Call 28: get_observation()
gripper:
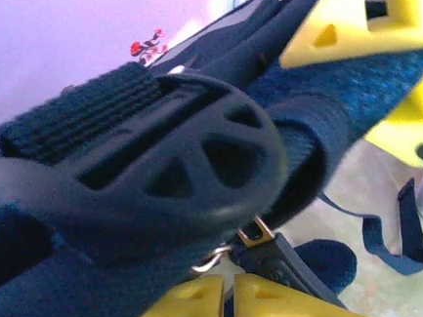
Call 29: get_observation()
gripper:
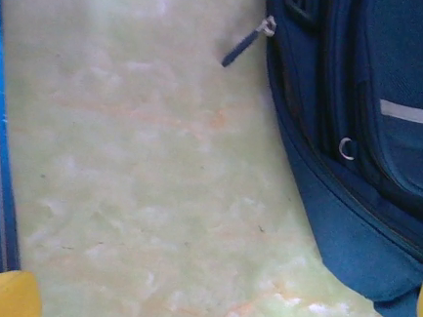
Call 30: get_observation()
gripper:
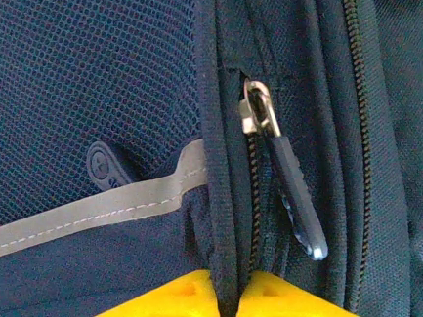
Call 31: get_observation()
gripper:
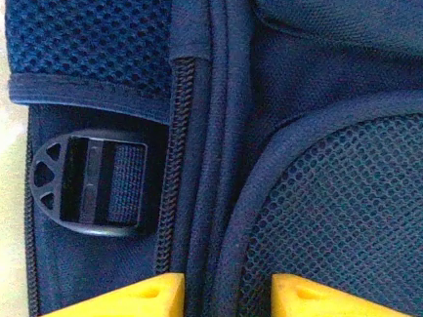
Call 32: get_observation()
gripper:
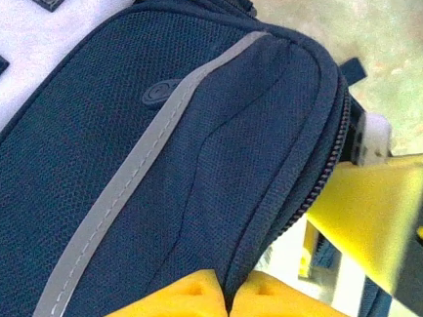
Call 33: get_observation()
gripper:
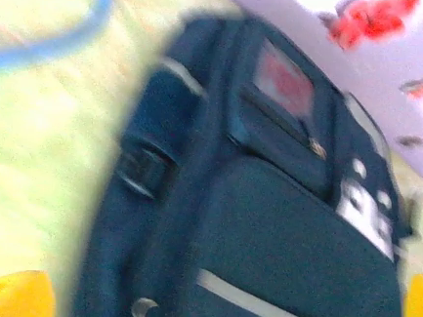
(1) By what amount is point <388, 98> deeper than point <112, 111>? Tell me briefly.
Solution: Estimated 24.4 cm.
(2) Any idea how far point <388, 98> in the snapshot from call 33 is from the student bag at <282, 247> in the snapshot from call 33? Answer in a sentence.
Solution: They're about 40.1 cm apart.
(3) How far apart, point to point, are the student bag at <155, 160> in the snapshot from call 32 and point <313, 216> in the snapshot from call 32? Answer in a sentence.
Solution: My estimate is 5.2 cm.
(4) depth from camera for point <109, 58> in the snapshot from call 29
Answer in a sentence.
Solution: Point <109, 58> in the snapshot from call 29 sits about 22.3 cm away.
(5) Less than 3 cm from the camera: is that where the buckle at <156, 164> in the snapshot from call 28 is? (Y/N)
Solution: N
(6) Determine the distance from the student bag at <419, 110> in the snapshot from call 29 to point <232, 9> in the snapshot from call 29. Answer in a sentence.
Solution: The distance is about 14.2 cm.
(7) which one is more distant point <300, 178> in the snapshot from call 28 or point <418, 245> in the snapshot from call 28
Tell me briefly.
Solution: Probably point <418, 245> in the snapshot from call 28.
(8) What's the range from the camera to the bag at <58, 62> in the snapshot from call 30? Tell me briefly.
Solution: Looks like 12.2 cm.
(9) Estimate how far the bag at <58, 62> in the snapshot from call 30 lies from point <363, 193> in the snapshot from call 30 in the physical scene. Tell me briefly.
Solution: Looks like 10.1 cm.
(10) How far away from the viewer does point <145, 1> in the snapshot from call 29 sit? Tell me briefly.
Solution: Estimated at 23.5 cm.
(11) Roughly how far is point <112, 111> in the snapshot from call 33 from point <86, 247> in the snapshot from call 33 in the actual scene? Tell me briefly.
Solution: 12.4 cm
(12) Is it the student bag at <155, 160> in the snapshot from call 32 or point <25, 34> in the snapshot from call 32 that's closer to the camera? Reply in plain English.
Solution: Closer: the student bag at <155, 160> in the snapshot from call 32
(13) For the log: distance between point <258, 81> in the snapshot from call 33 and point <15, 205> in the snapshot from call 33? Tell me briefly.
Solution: approx 22.2 cm
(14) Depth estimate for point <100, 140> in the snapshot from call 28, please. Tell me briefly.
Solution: Depth: 5.9 cm.
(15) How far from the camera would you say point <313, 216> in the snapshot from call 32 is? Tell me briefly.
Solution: Roughly 11.8 cm from the viewpoint.
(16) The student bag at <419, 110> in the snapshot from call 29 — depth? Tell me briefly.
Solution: Estimated at 24.4 cm.
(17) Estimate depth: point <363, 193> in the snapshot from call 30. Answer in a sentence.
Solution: It's about 10.7 cm away.
